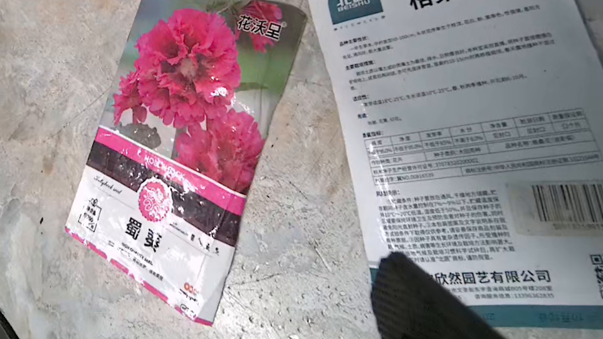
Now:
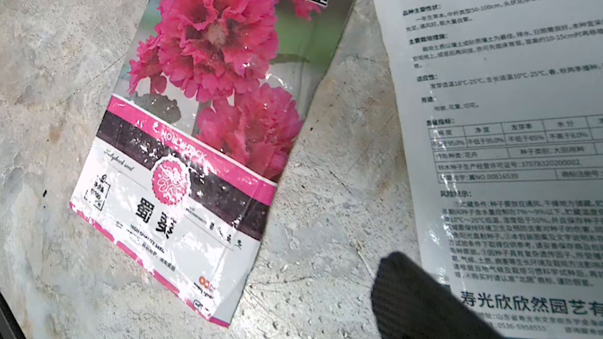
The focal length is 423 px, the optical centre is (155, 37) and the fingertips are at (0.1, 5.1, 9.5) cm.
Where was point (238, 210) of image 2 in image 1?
[214, 221]
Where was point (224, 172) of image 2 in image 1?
[201, 189]
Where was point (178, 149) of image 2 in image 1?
[160, 171]
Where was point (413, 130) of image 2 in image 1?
[353, 142]
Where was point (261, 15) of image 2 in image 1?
[224, 49]
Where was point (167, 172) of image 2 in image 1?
[151, 192]
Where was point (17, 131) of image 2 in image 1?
[13, 165]
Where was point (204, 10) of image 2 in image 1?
[176, 47]
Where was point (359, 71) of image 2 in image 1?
[308, 93]
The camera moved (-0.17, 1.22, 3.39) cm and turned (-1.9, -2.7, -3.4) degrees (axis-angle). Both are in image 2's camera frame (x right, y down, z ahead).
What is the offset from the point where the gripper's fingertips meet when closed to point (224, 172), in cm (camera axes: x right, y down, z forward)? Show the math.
Same point in image 1: (201, 189)
Lens distortion: small
Without the rotation = (201, 189) rotated by (1.9, 2.7, 3.4) degrees = (212, 177)
Shift in x = 212 - 224 = -12 px
Pixels from centre = 212 - 155 = 57 px
Depth = (focal length × move right - pixels from centre × move ahead) / shift = (423 × (-0.17) - 57 × 3.39) / (-12) = (-71.91 - 193.23) / (-12) = -265.14 / (-12) = 22.1 cm
Right of the camera ≈ 3.6 cm
Down from the camera ≈ 6.6 cm
From the fingertips = (right, down, depth) - fingertips = (3.6, 6.6, 22.1) - (0.1, 5.1, 9.5) = (3.5, 1.5, 12.6) cm
Between the fingers? no
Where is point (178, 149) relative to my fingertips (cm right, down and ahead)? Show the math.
Same point in image 1: (160, 171)
Lens distortion: small
Without the rotation = (160, 171) rotated by (1.9, 2.7, 3.4) degrees = (172, 157)
Shift in y = 157 - 149 = 8 px, too small to triangulate
Depth by eye ≈ 23.5 cm
Right of the camera ≈ 1.3 cm
Down from the camera ≈ 5.8 cm
From the fingertips = (right, down, depth) - fingertips = (1.3, 5.8, 23.5) - (0.1, 5.1, 9.5) = (1.2, 0.7, 14.0) cm
Between the fingers? no
